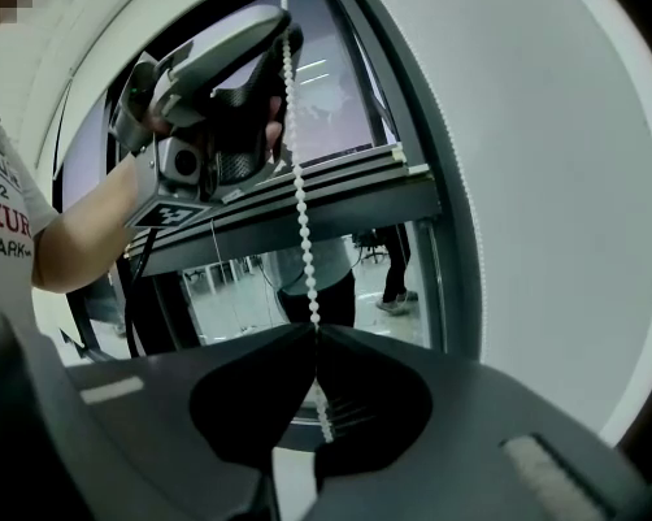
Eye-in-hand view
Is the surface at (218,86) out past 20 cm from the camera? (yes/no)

no

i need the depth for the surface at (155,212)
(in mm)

107 mm

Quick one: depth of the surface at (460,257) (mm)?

268 mm

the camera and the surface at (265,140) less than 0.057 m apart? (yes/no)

no

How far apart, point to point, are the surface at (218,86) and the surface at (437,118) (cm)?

29.1 cm

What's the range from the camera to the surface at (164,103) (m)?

0.082 m

